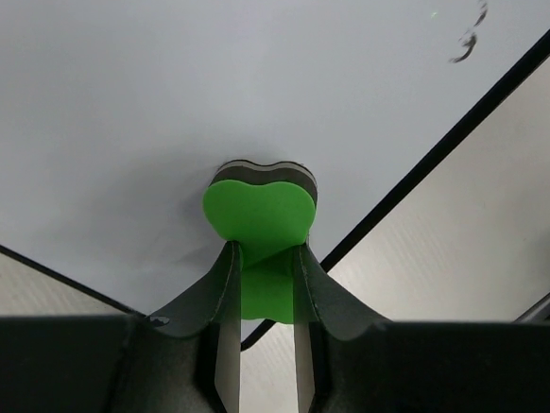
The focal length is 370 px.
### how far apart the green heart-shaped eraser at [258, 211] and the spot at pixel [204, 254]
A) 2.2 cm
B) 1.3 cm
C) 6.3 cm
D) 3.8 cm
C) 6.3 cm

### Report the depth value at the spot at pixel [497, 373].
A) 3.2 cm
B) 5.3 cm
A) 3.2 cm

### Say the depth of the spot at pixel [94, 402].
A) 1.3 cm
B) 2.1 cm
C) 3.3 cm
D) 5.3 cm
C) 3.3 cm

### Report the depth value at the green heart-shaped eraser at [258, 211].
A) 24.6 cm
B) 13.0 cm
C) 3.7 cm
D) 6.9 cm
B) 13.0 cm

